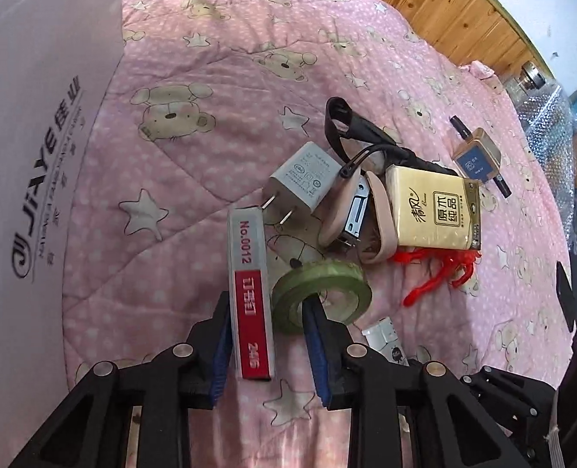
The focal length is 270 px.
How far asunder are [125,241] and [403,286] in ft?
0.571

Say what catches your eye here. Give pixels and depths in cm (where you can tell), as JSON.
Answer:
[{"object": "green tape roll", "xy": [324, 293]}, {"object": "staple box", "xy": [250, 293], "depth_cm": 10.1}]

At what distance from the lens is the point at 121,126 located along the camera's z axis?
0.463 ft

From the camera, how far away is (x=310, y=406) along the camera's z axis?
0.123 m

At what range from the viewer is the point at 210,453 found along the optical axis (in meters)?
0.095

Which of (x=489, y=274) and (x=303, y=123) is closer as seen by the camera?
(x=303, y=123)

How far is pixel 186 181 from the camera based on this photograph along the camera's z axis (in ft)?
0.475

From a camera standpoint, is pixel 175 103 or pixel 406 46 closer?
pixel 175 103

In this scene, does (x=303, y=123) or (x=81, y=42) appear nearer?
(x=81, y=42)

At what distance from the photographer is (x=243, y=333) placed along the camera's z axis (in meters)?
0.095

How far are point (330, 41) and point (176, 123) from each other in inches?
9.35

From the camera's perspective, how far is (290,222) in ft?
0.520

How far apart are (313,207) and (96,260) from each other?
0.120m

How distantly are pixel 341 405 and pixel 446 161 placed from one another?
27.7cm

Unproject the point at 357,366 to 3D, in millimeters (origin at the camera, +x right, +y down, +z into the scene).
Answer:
(22, 41, 73)

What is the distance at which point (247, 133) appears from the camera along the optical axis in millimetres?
171

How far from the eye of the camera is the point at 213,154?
157 mm

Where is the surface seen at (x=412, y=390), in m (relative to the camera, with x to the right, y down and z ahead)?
(0.039, 0.048, 0.066)
